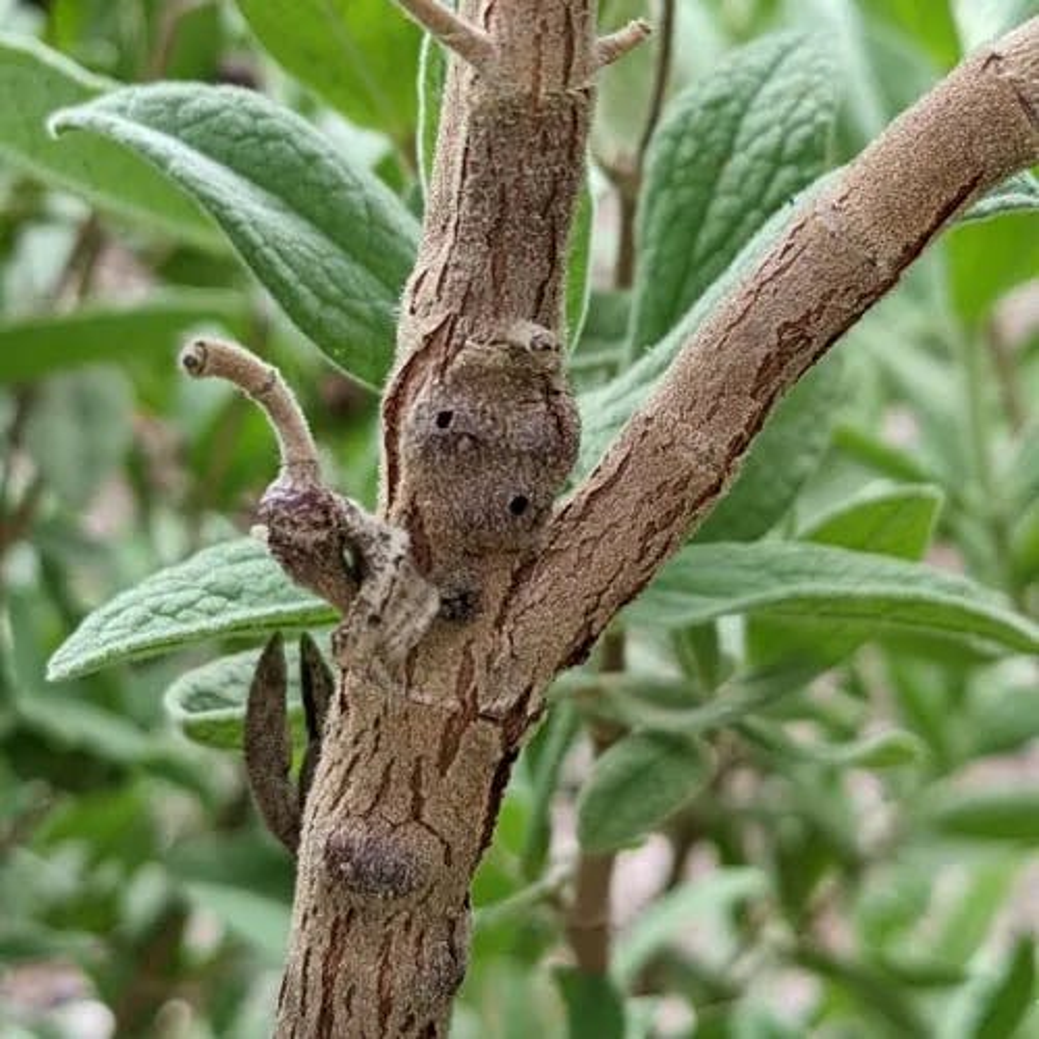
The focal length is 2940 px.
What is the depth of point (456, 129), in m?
0.192
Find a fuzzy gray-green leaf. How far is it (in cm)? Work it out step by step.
Position in the image: (726, 169)
Opposite edges: (630, 339), (809, 40)
Size in pixels = √((809 - 630)² + (339 - 40)²) = 348 px
Actual size ≈ 3.0 cm
Depth = focal length × actual size / size in pixels = 2940 × 3.0 / 348 = 25.3 cm
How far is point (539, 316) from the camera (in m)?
0.191
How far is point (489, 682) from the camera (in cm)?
19.4
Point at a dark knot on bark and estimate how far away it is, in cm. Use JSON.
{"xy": [375, 863], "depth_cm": 19.4}
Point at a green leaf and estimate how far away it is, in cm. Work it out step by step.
Position in the image: (277, 208)
Opposite edges: (127, 88), (393, 312)
Size in pixels = √((393 - 127)² + (312 - 88)²) = 348 px
Actual size ≈ 2.8 cm
Depth = focal length × actual size / size in pixels = 2940 × 2.8 / 348 = 23.7 cm
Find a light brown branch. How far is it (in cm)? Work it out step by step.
Position in the image: (264, 397)
Opposite edges: (204, 339), (318, 476)
Size in pixels = √((318 - 204)² + (476 - 339)²) = 178 px
Actual size ≈ 1.1 cm
Depth = focal length × actual size / size in pixels = 2940 × 1.1 / 178 = 18.2 cm
